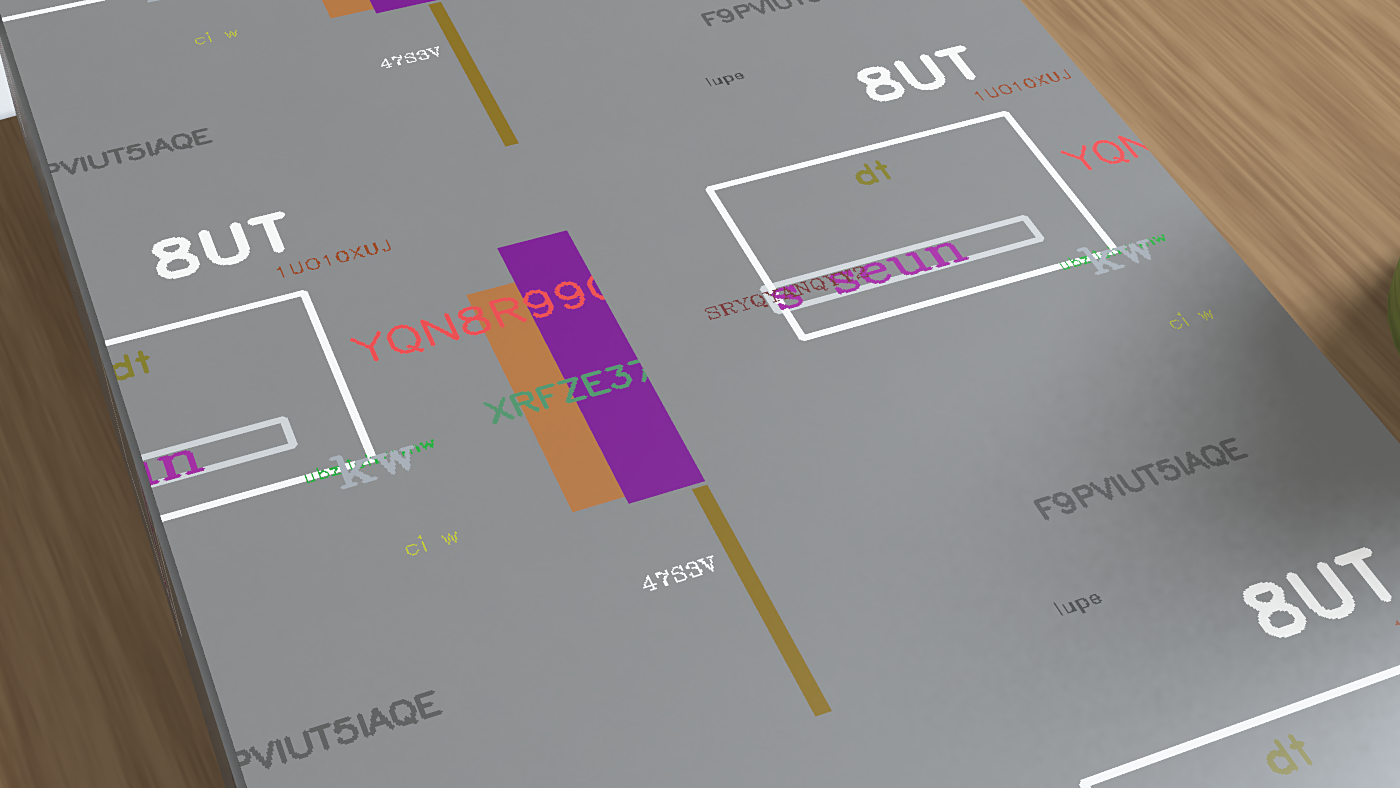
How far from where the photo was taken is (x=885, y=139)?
1.022ft

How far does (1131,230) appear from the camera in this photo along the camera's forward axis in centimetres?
29.9

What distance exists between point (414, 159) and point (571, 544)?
7.5cm

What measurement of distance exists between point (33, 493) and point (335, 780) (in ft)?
0.309

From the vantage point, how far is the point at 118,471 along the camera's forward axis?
1.011 ft

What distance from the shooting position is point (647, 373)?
10.93 inches

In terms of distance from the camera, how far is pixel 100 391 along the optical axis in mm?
319

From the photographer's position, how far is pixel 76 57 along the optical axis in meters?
0.320

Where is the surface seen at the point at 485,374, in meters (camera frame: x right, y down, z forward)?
(-0.028, -0.003, 0.277)

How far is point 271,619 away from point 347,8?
118 mm

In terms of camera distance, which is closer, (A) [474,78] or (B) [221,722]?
(B) [221,722]

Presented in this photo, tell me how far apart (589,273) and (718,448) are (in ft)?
0.118

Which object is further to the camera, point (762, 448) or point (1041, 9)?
point (1041, 9)

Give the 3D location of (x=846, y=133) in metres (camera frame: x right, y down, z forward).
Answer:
(0.021, -0.038, 0.312)

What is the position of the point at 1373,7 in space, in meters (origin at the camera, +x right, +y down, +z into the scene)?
(0.124, -0.071, 0.394)

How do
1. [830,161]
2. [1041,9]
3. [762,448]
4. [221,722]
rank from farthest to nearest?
[1041,9]
[830,161]
[762,448]
[221,722]

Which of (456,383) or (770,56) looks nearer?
(456,383)

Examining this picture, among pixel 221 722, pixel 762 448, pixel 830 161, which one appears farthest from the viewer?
pixel 830 161

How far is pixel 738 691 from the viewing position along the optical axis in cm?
24.3

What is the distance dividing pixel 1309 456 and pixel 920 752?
0.228 feet

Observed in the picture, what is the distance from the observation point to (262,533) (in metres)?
0.257

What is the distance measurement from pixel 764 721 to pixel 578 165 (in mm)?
98

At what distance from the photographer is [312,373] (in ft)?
0.905
